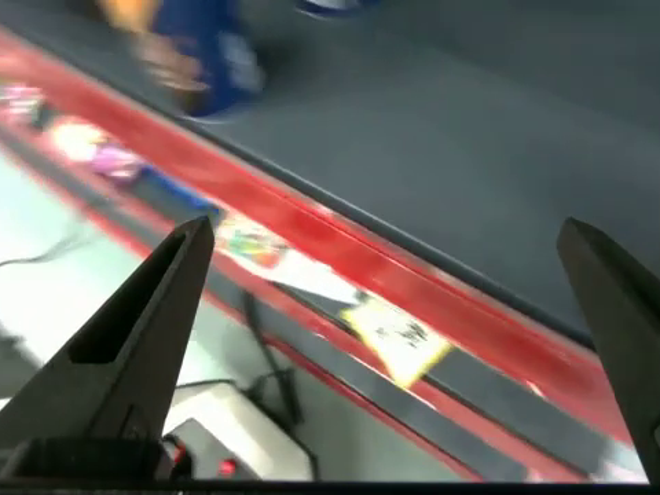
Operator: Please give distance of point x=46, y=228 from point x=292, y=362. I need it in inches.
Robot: 34.3 inches
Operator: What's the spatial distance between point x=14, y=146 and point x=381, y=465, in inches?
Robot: 57.9 inches
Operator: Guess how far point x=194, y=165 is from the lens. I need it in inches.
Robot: 12.0 inches
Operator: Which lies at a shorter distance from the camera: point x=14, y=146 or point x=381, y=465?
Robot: Point x=381, y=465
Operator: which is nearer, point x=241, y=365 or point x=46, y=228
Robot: Point x=241, y=365
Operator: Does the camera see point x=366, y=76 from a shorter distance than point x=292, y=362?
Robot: Yes
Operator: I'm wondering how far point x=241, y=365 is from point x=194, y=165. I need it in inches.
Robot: 35.4 inches
